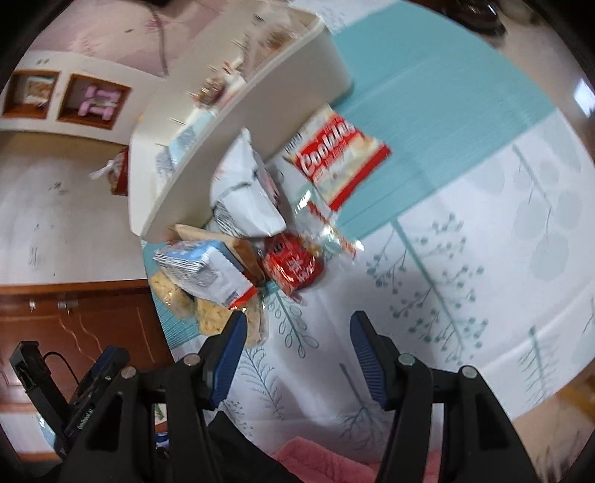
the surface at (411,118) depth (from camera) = 14.4cm
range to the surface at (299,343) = 20.2cm
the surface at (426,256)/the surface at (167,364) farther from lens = The surface at (167,364)
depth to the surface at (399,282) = 15.6cm
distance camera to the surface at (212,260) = 17.5cm
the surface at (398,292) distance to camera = 15.6cm
